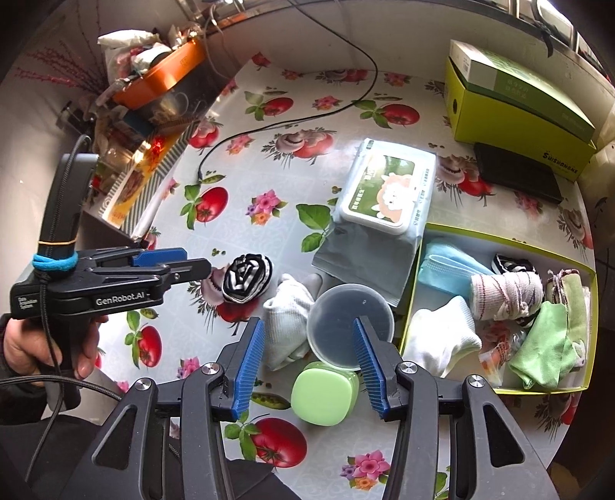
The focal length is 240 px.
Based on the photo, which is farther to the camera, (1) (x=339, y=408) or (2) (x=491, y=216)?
(2) (x=491, y=216)

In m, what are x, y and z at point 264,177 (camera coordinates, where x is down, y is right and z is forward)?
(-0.128, -0.065, 0.341)

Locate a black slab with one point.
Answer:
(518, 173)

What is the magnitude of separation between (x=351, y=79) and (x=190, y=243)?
463 millimetres

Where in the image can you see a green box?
(515,100)

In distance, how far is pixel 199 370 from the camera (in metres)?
0.074

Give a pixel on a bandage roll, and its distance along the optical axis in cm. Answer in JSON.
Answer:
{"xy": [507, 296], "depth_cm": 14.8}

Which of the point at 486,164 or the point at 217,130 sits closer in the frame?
the point at 486,164

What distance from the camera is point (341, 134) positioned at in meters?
0.335

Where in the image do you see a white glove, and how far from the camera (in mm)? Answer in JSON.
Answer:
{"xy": [288, 319], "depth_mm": 209}

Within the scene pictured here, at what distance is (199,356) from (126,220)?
34.7cm

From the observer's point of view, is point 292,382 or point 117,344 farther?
point 117,344

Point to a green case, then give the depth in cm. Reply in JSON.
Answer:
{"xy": [325, 392], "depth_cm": 16.5}

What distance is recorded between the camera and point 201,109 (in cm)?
51.4

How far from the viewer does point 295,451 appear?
0.653 feet

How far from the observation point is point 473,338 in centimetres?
15.8

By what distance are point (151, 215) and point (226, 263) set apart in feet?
0.904

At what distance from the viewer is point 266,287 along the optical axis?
0.272 meters

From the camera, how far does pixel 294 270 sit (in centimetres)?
27.4

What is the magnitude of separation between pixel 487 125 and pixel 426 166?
6.68 inches

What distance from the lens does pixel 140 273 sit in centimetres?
13.7

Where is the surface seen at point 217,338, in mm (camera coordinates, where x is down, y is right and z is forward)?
(96, -112, 272)

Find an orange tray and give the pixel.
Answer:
(161, 73)
